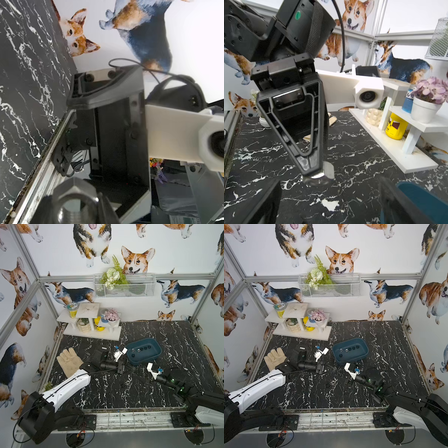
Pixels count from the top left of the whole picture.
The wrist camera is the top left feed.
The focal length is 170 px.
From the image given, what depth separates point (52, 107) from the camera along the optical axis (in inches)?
16.99

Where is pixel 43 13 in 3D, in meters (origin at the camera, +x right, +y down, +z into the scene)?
(-0.202, -0.272, 0.460)

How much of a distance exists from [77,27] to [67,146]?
0.401 m

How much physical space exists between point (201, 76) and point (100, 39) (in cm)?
36.6

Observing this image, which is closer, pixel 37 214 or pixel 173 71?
pixel 37 214

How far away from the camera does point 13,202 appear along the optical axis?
0.883 ft

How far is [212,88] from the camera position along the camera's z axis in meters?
0.666

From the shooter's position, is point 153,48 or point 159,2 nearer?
point 159,2

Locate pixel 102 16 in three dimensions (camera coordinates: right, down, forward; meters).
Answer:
(-0.038, -0.302, 0.572)

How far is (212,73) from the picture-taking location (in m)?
0.640

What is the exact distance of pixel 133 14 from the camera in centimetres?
56.5

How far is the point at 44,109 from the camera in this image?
397 mm

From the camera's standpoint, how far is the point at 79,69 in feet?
2.213

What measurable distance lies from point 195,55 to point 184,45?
4.9cm

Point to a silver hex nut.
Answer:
[76, 219]

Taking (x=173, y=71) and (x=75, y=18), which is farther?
(x=173, y=71)

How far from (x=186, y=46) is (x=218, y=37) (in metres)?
0.083

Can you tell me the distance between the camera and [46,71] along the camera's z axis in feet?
1.415
